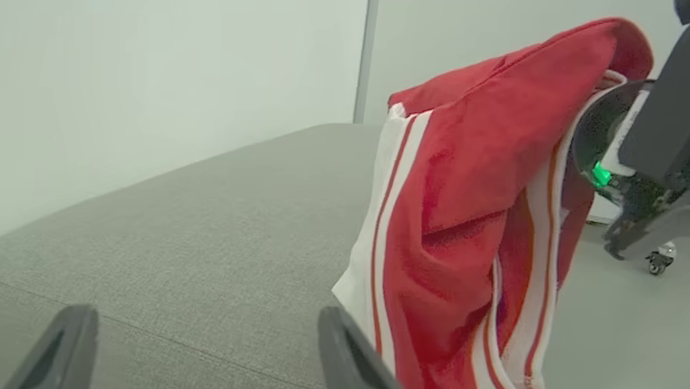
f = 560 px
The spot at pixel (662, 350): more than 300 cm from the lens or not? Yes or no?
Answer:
no
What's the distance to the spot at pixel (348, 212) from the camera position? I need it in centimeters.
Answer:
69.3
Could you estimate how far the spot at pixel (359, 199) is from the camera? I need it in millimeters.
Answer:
747
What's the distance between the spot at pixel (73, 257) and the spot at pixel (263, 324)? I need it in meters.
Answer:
0.211
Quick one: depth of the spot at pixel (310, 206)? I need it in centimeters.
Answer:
69.0
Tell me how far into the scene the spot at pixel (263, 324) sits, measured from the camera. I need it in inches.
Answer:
17.3
